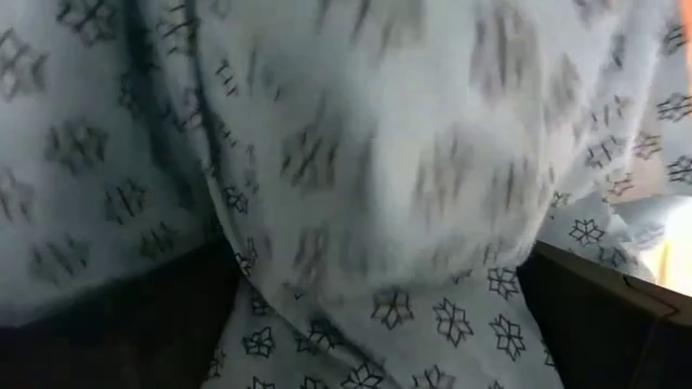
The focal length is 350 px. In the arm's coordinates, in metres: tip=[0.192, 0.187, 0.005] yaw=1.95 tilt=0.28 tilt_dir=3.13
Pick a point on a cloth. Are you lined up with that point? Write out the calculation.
Cloth: pixel (294, 119)
Going straight down, the gripper lands at: (378, 253)
Offset right in the image ≈ -0.024 m
Offset up in the image ≈ 0.037 m
Image right, in the arm's axes = (cos(yaw), sin(yaw)) = (cos(1.95), sin(1.95)) = (-0.370, 0.929)
Image up, in the arm's axes = (-sin(yaw), cos(yaw)) = (-0.929, -0.370)
Move = offset right · image right + offset up · image up = -0.024 · (-0.370, 0.929) + 0.037 · (-0.929, -0.370) = (-0.025, -0.036) m
Target = tip + move = (0.192, 0.187) + (-0.025, -0.036) = (0.167, 0.151) m
Distance to move = √((-0.025)² + (-0.036)²) = 0.044 m
Lined up (within 0.02 m)? 0.044 ≥ 0.02, so no
